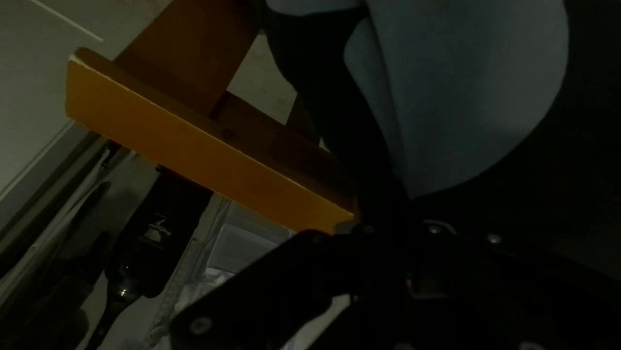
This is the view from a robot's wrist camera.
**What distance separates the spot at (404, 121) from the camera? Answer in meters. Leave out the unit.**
0.153

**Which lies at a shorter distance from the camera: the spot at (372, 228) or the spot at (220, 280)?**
spot at (372, 228)

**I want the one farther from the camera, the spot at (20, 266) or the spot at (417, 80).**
spot at (20, 266)

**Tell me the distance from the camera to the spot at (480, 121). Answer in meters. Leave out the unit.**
0.150

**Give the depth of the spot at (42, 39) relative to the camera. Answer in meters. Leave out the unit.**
1.064

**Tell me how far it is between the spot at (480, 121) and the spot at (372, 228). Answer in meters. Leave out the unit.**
0.068

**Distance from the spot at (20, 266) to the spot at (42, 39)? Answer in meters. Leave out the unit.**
0.678

